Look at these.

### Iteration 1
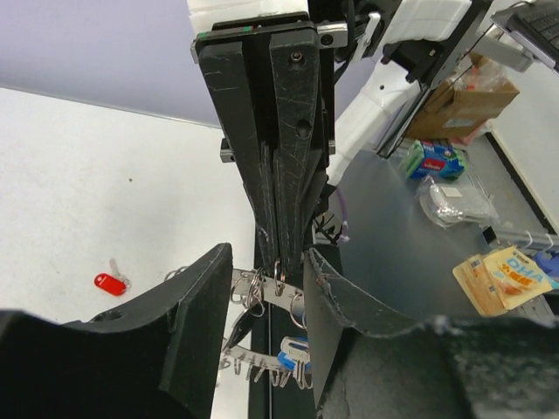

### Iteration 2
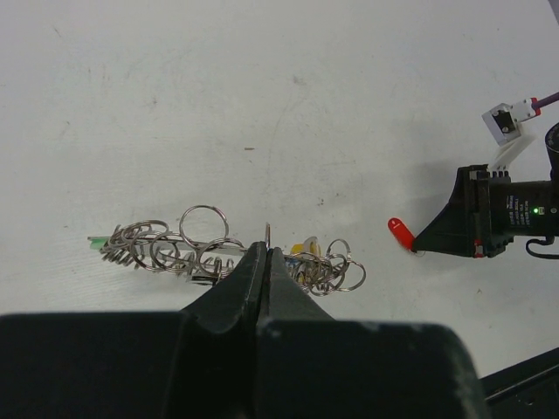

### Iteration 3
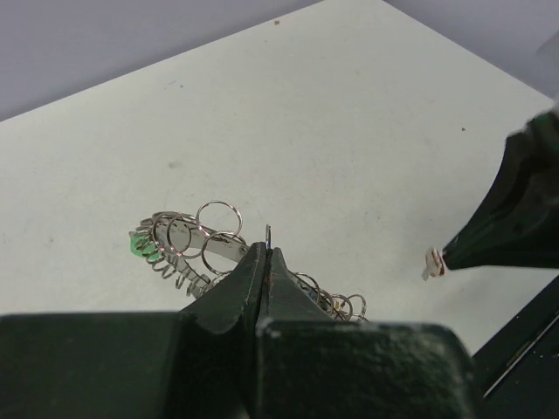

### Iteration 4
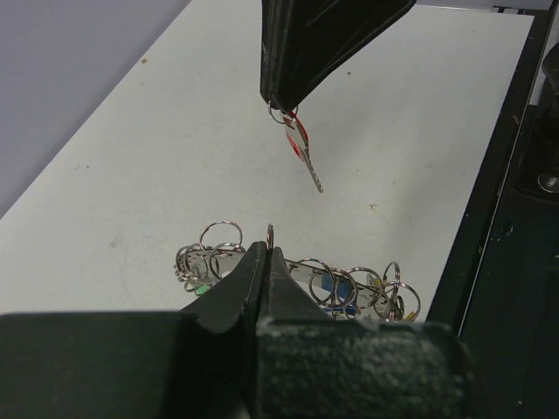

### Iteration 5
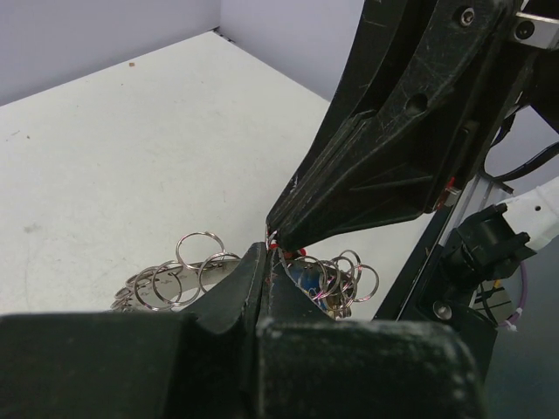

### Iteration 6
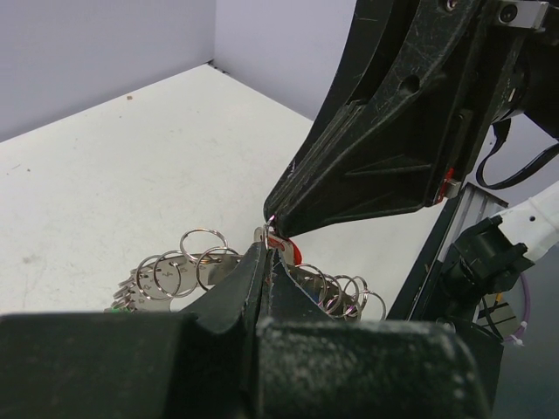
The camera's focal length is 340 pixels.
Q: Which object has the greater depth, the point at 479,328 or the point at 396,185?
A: The point at 479,328
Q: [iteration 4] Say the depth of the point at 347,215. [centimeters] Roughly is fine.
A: 46 cm
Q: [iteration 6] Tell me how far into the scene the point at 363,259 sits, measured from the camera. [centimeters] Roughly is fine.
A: 57 cm
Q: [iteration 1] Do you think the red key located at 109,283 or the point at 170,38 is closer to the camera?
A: The red key located at 109,283
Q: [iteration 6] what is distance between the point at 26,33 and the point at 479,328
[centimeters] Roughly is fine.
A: 84 cm
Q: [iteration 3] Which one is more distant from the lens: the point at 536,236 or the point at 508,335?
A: The point at 508,335
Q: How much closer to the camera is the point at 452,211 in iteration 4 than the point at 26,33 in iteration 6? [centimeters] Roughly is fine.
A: 11 cm
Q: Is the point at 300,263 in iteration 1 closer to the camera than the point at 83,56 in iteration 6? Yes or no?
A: Yes
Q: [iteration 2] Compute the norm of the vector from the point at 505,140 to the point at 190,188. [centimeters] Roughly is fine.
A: 34 cm
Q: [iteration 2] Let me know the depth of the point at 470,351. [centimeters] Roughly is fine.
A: 45 cm
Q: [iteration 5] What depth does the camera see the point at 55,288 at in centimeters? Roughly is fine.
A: 43 cm
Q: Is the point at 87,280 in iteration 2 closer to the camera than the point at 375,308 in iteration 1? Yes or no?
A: No
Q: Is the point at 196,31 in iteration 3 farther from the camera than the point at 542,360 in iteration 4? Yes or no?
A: Yes
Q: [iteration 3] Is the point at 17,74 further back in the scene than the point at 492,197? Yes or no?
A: Yes
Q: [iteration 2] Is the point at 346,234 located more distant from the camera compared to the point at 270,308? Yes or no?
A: Yes
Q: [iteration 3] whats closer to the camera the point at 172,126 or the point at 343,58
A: The point at 172,126
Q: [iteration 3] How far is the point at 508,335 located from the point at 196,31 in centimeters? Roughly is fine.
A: 71 cm
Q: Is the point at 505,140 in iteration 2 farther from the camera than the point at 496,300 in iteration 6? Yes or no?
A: No
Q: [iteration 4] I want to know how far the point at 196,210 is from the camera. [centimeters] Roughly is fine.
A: 52 cm
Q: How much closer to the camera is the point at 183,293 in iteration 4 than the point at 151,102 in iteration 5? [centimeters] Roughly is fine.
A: 21 cm
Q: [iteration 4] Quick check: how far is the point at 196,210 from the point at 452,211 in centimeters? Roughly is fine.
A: 36 cm
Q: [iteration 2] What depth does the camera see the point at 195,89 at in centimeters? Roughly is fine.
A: 42 cm
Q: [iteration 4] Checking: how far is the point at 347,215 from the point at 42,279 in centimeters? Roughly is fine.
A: 47 cm
